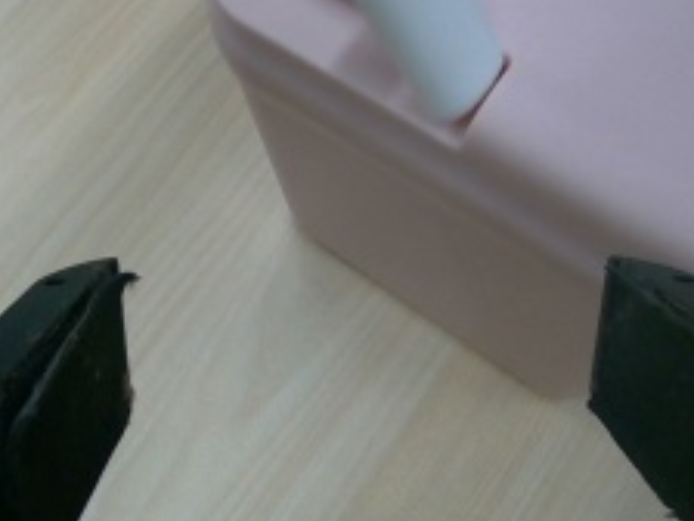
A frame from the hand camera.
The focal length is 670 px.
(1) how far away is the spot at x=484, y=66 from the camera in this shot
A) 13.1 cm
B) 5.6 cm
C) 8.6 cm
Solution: A
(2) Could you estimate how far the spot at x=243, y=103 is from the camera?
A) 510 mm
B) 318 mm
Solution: B
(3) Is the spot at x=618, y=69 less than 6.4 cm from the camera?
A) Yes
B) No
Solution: B
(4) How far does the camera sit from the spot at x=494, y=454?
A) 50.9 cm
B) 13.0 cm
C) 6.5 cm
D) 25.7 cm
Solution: D
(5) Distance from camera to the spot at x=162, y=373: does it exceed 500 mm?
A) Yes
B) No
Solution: B
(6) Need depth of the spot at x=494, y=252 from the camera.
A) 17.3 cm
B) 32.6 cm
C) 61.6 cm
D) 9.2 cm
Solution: A
